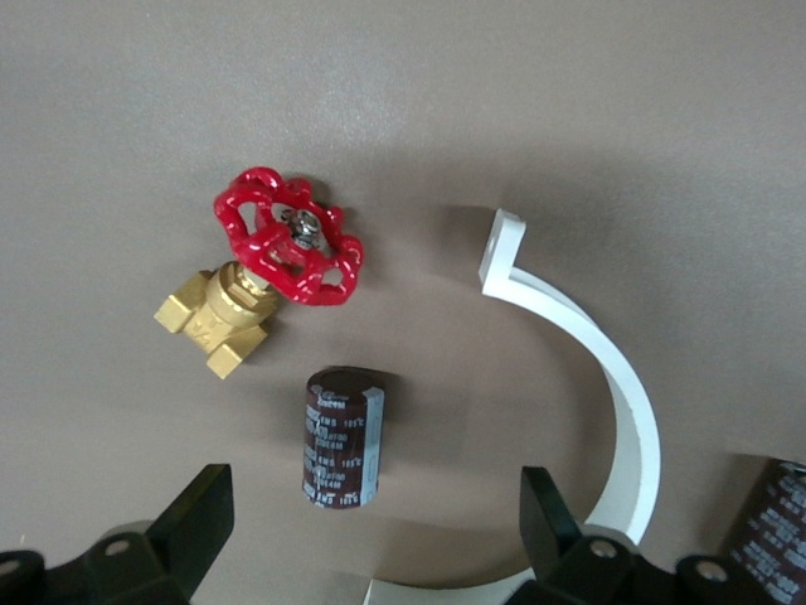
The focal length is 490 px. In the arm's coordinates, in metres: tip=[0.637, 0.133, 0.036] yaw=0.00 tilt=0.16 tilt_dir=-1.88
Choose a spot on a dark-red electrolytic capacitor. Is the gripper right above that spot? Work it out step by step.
Dark-red electrolytic capacitor: at (344, 435)
Where the gripper would land: (382, 458)
Error right in the picture ≈ -0.013 m
Error up in the picture ≈ 0.015 m
Picture right, in the arm's axes = (cos(yaw), sin(yaw)) = (cos(0.00), sin(0.00)) = (1.000, 0.000)
Picture up, in the arm's axes = (-sin(yaw), cos(yaw)) = (0.000, 1.000)
Move = error right × picture right + error up × picture up = -0.013 × (1.000, 0.000) + 0.015 × (0.000, 1.000) = (-0.013, 0.015) m
Target = tip + move = (0.637, 0.133) + (-0.013, 0.015) = (0.624, 0.148) m
Distance to move = √((-0.013)² + 0.015²) = 0.01985 m
Lined up (within 0.02 m)? 0.01985 < 0.02, so yes
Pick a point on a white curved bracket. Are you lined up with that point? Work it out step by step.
White curved bracket: at (641, 440)
Where the gripper would land: (382, 458)
Error right in the picture ≈ 0.093 m
Error up in the picture ≈ 0.012 m
Picture right, in the arm's axes = (cos(yaw), sin(yaw)) = (cos(0.00), sin(0.00)) = (1.000, 0.000)
Picture up, in the arm's axes = (-sin(yaw), cos(yaw)) = (0.000, 1.000)
Move = error right × picture right + error up × picture up = 0.093 × (1.000, 0.000) + 0.012 × (0.000, 1.000) = (0.093, 0.012) m
Target = tip + move = (0.637, 0.133) + (0.093, 0.012) = (0.730, 0.145) m
Distance to move = √(0.093² + 0.012²) = 0.094 m
Lined up (within 0.02 m)? 0.094 ≥ 0.02, so no
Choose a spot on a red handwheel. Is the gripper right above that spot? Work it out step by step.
Red handwheel: at (283, 246)
Where the gripper would land: (382, 458)
Error right in the picture ≈ -0.024 m
Error up in the picture ≈ 0.084 m
Picture right, in the arm's axes = (cos(yaw), sin(yaw)) = (cos(0.00), sin(0.00)) = (1.000, 0.000)
Picture up, in the arm's axes = (-sin(yaw), cos(yaw)) = (0.000, 1.000)
Move = error right × picture right + error up × picture up = -0.024 × (1.000, 0.000) + 0.084 × (0.000, 1.000) = (-0.024, 0.084) m
Target = tip + move = (0.637, 0.133) + (-0.024, 0.084) = (0.613, 0.217) m
Distance to move = √((-0.024)² + 0.084²) = 0.087 m
Lined up (within 0.02 m)? 0.087 ≥ 0.02, so no
